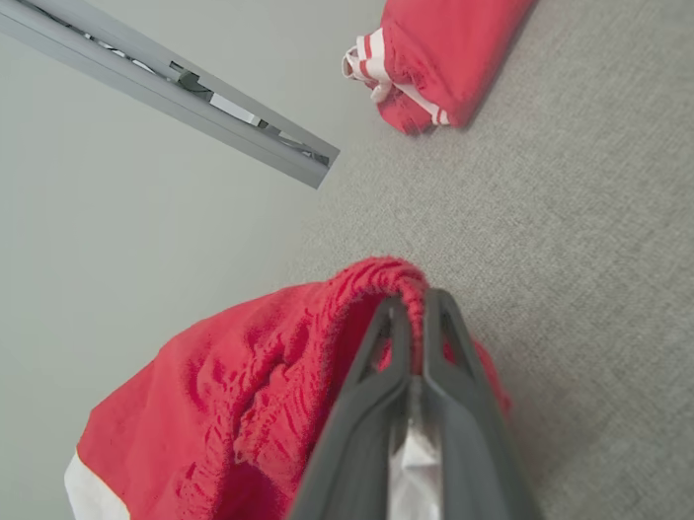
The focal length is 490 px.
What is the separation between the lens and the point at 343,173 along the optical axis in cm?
35.9

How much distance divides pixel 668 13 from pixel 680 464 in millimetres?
132

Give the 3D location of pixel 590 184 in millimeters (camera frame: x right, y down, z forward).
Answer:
(74, -23, 140)

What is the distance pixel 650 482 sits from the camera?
0.101 m

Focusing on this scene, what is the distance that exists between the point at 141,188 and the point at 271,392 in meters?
0.620

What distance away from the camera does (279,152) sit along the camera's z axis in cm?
69.2

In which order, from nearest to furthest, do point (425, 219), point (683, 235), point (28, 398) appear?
1. point (683, 235)
2. point (425, 219)
3. point (28, 398)

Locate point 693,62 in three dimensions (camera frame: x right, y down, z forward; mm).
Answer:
(98, -56, 123)

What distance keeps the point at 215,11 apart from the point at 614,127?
22.73 inches

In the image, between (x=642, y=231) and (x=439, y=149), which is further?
(x=439, y=149)

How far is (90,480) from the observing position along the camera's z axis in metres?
0.247

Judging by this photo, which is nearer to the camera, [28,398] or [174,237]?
[174,237]

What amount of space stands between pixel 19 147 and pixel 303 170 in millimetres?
345

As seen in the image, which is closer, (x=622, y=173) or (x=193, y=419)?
(x=622, y=173)

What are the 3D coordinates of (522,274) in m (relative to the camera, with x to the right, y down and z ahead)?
(0.055, 0.005, 0.151)

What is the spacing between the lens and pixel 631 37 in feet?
0.485

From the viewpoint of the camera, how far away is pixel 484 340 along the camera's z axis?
15.5 cm

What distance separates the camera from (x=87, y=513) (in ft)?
0.784

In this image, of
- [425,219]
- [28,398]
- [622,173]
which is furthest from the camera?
[28,398]

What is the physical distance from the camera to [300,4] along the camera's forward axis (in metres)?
0.603

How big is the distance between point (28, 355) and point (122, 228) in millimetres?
255

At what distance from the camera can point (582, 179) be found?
5.66 inches

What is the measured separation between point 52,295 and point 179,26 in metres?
0.415
